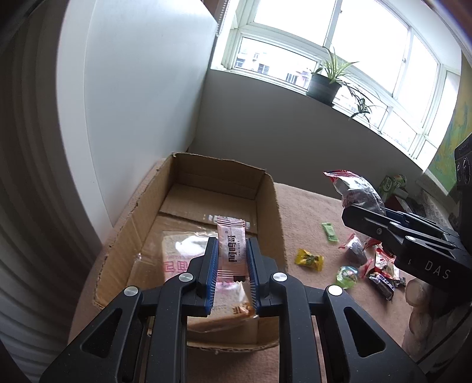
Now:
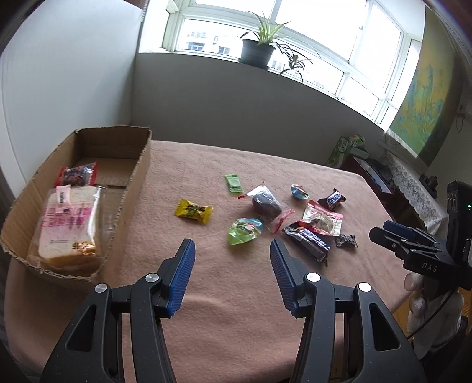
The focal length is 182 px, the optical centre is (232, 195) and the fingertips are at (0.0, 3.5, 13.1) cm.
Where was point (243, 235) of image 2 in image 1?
[348, 281]
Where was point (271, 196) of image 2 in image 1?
[362, 248]
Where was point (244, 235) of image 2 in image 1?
[349, 282]
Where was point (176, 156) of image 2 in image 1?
[278, 199]
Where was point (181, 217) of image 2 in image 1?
[300, 266]
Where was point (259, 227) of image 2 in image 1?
[356, 274]
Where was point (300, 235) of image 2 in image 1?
[377, 279]
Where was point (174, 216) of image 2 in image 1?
[294, 265]
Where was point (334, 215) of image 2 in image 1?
[393, 260]
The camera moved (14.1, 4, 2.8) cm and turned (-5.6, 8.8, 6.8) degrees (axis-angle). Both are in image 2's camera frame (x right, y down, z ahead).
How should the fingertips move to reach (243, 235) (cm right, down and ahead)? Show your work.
In image 1: (348, 281)
Lens distortion: too large to triangulate
Depth by eye ~ 22.3 cm
Right of the camera = (x - centre x) * depth / focal length = (243 - 232) * 22.3 / 182 = 1.3 cm
Down from the camera = (y - centre y) * depth / focal length = (235 - 195) * 22.3 / 182 = 4.9 cm
Offset = (right, down, depth) - fingertips = (1.3, 4.9, 22.3) - (0.0, 3.5, 13.1) = (1.3, 1.4, 9.2) cm
Between the fingers? no
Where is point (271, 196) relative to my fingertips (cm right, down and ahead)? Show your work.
In image 1: (362, 248)
Lens distortion: too large to triangulate
Depth by eye ~ 26.5 cm
Right of the camera = (x - centre x) * depth / focal length = (271 - 232) * 26.5 / 182 = 5.7 cm
Down from the camera = (y - centre y) * depth / focal length = (196 - 195) * 26.5 / 182 = 0.1 cm
Offset = (right, down, depth) - fingertips = (5.7, 0.1, 26.5) - (0.0, 3.5, 13.1) = (5.7, -3.4, 13.4) cm
Between the fingers? no
